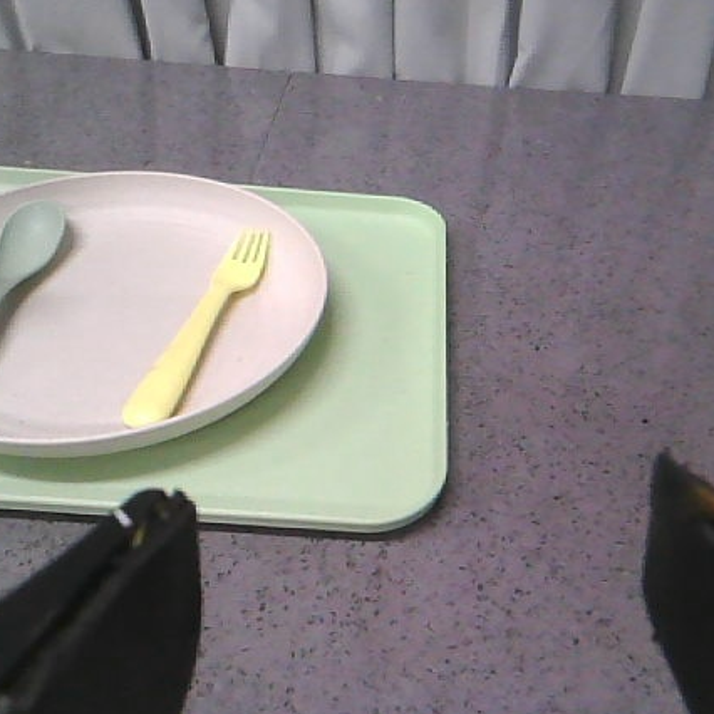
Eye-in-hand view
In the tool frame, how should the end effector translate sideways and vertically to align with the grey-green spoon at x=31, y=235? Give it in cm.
left by 22.3, down by 5.6

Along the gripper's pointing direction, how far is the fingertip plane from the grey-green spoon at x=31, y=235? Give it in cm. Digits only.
37.4

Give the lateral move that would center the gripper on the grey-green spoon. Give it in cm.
left by 22.3

